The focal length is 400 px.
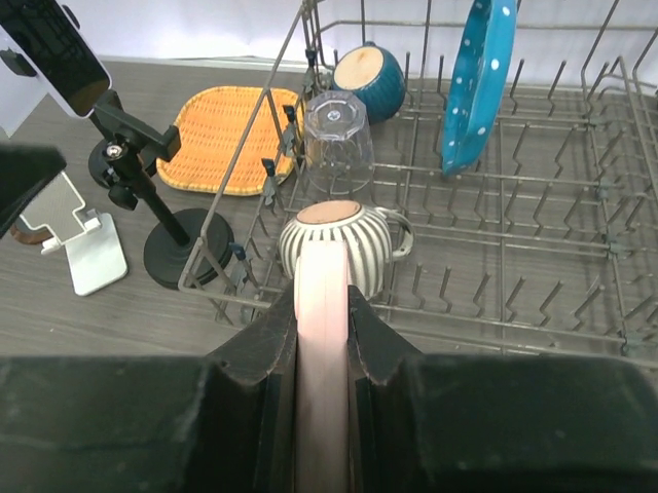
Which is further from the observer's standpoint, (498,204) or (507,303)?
(498,204)

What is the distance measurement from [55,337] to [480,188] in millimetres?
528

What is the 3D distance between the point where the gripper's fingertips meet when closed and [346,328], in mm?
50

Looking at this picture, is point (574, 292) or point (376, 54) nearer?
point (574, 292)

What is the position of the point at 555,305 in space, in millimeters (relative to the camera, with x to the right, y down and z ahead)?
(235, 62, 417)

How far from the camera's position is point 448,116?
513 millimetres

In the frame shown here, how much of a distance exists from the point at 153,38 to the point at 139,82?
10.5 centimetres

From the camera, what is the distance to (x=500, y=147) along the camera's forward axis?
1.701 feet

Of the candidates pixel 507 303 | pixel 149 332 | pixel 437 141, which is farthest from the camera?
pixel 437 141

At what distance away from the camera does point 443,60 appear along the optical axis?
59.4 centimetres

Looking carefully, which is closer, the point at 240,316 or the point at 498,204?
the point at 240,316

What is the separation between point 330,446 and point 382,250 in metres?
0.259

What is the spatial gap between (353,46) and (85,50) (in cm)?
36.2

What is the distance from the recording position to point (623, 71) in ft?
1.660

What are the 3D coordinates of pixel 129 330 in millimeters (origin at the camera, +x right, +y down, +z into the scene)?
(-229, 96, 454)

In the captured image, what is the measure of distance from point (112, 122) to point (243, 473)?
0.378 meters

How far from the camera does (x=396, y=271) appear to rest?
45.4 centimetres

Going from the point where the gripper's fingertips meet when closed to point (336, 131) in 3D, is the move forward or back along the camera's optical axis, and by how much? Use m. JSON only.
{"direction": "forward", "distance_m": 0.256}

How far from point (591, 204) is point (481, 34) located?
23.4cm

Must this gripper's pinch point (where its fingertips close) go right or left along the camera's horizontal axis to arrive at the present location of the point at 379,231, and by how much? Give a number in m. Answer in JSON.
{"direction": "right", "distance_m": 0.044}

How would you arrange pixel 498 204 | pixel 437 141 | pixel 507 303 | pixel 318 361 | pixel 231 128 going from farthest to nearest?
pixel 231 128 → pixel 437 141 → pixel 498 204 → pixel 507 303 → pixel 318 361

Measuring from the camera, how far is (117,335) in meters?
0.453

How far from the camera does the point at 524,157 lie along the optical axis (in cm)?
51.5

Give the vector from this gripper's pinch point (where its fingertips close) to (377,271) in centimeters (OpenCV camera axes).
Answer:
(4.3, 0.4, 19.4)

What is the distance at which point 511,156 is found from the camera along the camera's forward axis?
1.695 ft

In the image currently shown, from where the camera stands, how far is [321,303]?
0.326ft

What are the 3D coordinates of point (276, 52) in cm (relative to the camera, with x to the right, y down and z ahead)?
(-9.6, -33.9, 70.2)
